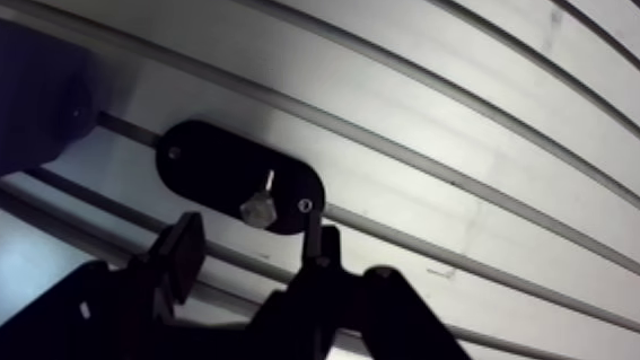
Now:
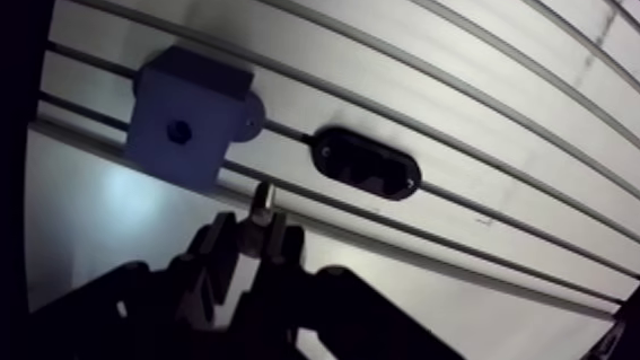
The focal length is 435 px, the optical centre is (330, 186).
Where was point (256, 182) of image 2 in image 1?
[94, 210]
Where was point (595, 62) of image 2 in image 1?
[564, 19]
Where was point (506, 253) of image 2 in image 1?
[484, 323]
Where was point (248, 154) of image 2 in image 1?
[83, 166]
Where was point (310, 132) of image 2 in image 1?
[159, 130]
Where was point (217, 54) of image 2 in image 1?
[53, 29]
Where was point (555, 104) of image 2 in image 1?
[521, 79]
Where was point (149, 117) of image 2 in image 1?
out of view
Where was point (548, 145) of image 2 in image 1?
[521, 142]
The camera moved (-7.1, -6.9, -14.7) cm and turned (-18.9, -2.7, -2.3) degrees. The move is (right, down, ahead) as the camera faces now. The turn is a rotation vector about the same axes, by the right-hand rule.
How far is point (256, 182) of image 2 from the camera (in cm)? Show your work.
Match in image 1: (94, 210)
Lens distortion: too large to triangulate
Depth by eye ≈ 39.4 cm
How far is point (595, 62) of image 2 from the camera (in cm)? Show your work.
Match in image 1: (564, 19)
Lens distortion: too large to triangulate
Depth by eye ≈ 34.8 cm
